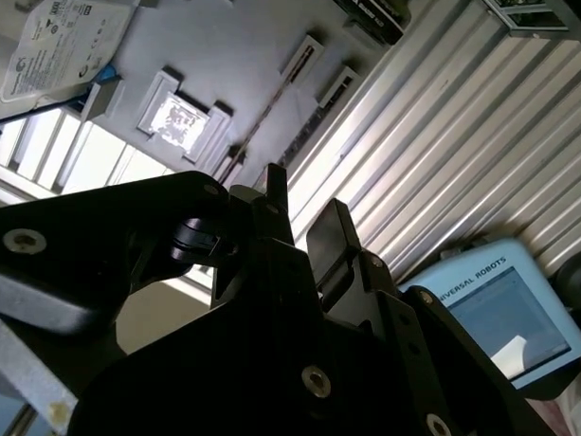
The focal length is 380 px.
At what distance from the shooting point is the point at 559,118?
32.6 centimetres

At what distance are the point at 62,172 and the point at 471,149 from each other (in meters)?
0.371

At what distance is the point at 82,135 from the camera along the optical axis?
32.0cm

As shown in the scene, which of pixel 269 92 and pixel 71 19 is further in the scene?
pixel 269 92

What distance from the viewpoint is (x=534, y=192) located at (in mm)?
361

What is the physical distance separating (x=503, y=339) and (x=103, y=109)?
45.6 cm

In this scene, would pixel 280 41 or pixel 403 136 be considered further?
pixel 403 136

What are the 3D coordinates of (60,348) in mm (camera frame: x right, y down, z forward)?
(-39, 22, 63)

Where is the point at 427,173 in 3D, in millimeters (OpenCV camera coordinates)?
(127, -41, 347)

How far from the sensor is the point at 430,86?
0.310 m

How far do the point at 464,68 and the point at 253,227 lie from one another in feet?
0.924

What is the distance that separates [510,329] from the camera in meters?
0.402

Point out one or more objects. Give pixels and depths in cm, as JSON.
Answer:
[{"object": "ram", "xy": [263, 120], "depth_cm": 31.3}]

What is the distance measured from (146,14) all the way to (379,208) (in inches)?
10.07

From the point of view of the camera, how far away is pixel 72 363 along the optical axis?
62mm

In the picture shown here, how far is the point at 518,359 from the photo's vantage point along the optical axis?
16.75 inches

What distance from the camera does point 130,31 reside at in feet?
0.914

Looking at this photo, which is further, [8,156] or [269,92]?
[8,156]
